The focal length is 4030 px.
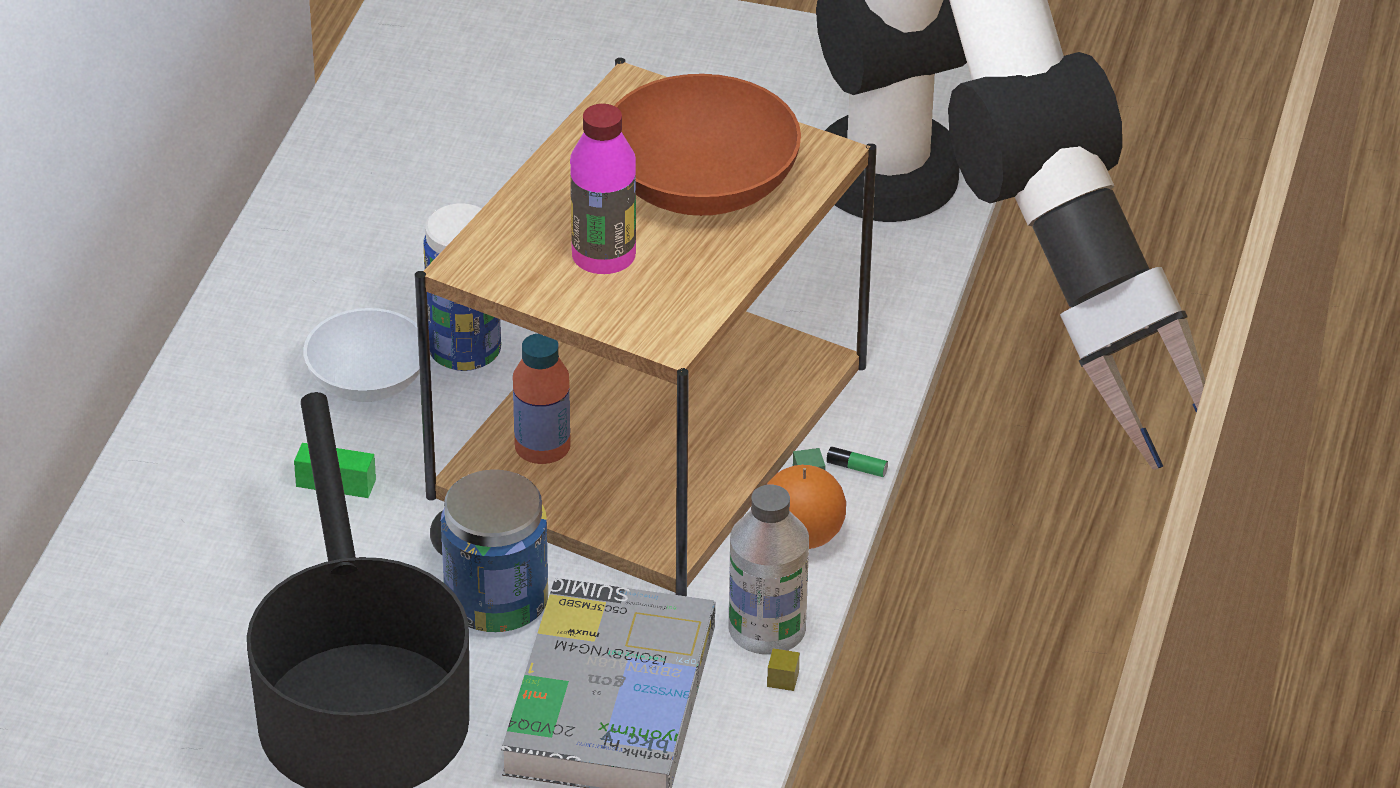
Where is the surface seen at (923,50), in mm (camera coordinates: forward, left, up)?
(3503, -194, 298)

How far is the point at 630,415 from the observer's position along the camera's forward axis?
339.0 centimetres

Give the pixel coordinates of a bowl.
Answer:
(364, 354)

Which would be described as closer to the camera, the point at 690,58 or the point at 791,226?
the point at 791,226

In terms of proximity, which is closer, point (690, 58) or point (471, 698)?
point (471, 698)

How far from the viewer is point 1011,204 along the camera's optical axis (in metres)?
4.97

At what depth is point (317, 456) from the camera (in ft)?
10.52

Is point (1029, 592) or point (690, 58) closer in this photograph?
point (690, 58)

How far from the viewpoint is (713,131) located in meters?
3.30

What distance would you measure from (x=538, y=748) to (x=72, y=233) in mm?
720

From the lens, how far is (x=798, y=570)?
3.16 meters

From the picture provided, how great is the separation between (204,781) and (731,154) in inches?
26.19

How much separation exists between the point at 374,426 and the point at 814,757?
3.359 feet

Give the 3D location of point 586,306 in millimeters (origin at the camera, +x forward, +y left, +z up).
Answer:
(3149, 89, 68)

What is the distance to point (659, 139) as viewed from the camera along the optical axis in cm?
328.8

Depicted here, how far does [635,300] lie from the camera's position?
10.351ft

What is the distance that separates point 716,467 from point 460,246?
305mm

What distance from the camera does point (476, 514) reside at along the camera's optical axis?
3.16 metres
